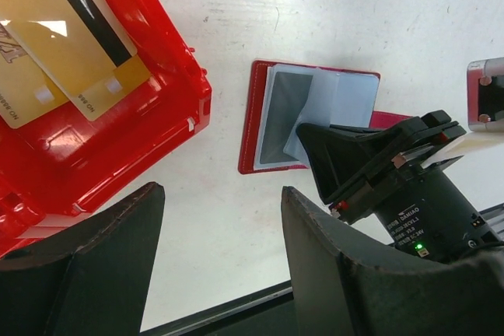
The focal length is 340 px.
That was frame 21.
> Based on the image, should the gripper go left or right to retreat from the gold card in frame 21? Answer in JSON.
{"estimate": "right"}
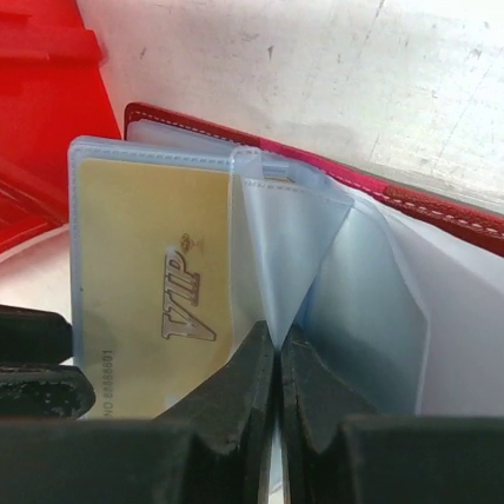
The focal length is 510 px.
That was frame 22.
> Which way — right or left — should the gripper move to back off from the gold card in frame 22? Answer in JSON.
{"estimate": "right"}
